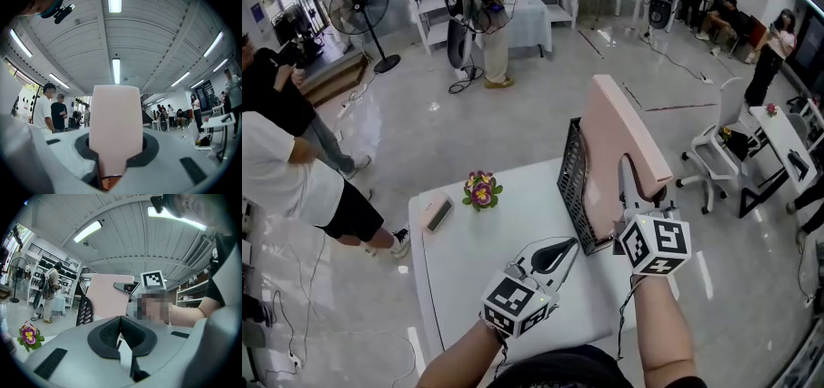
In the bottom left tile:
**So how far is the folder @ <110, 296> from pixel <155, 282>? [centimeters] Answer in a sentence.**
Going straight from the folder @ <110, 296> to pixel <155, 282> covers 17.6 centimetres.

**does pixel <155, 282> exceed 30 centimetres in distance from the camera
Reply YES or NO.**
NO

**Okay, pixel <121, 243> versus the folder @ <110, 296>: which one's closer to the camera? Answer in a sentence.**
From the camera's viewpoint, the closer of pixel <121, 243> and the folder @ <110, 296> is the folder @ <110, 296>.

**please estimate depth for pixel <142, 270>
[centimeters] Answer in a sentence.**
From the lens, pixel <142, 270> is about 314.2 centimetres away.

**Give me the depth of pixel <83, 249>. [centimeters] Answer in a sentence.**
Pixel <83, 249> is at a depth of 210.0 centimetres.

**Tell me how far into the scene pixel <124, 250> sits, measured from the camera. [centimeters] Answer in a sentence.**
The camera is separated from pixel <124, 250> by 195.5 centimetres.

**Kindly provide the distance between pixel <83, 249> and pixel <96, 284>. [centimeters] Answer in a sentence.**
Measured in 3D, the distance from pixel <83, 249> to pixel <96, 284> is 305.1 centimetres.

